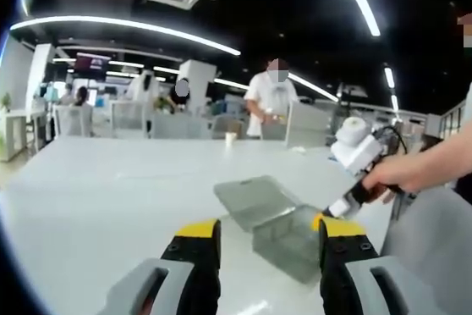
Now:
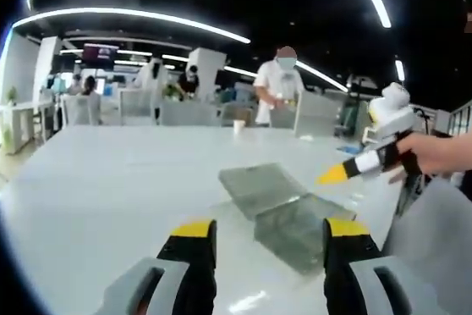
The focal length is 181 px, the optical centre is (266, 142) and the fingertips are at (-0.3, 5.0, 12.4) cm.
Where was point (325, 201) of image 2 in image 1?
[320, 211]
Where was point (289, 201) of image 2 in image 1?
[285, 213]
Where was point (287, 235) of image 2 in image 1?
[284, 246]
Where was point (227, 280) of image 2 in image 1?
[228, 291]
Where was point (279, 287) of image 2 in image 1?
[280, 297]
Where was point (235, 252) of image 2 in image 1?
[234, 264]
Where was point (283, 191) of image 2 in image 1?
[279, 203]
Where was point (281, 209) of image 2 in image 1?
[277, 221]
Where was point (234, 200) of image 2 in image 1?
[230, 213]
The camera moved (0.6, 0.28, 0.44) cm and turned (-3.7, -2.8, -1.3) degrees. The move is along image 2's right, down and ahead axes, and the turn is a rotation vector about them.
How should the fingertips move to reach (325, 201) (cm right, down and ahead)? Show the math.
Match in image 1: (320, 211)
Lens distortion: small
With the camera's turn undone = (320, 211) rotated by (3.7, 2.8, 1.3) degrees = (327, 200)
Disparity in x = 327 − 325 = 2 px, too small to triangulate
Estimated depth ≈ 34.2 cm
Right of the camera ≈ 12.0 cm
Down from the camera ≈ 11.9 cm
From the fingertips = (right, down, depth) − fingertips = (12.0, 11.9, 34.2) − (-0.3, 5.0, 12.4) = (12.3, 6.9, 21.8) cm
Is that point where the fingertips would close? no
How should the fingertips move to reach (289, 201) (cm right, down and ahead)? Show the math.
Match in image 1: (285, 213)
Lens distortion: small
With the camera's turn undone = (285, 213) rotated by (3.7, 2.8, 1.3) degrees = (292, 201)
Disparity in x = 292 − 289 = 3 px, too small to triangulate
Estimated depth ≈ 32.2 cm
Right of the camera ≈ 4.3 cm
Down from the camera ≈ 11.0 cm
From the fingertips = (right, down, depth) − fingertips = (4.3, 11.0, 32.2) − (-0.3, 5.0, 12.4) = (4.6, 6.0, 19.8) cm
Is that point where the fingertips would close? no
